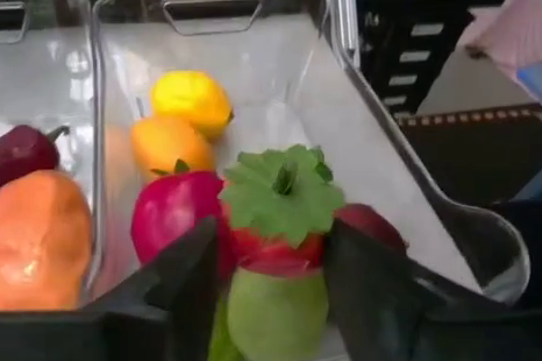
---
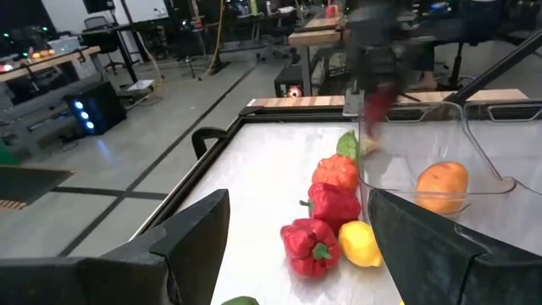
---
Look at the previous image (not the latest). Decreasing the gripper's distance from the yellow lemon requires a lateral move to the left.
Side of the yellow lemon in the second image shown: right.
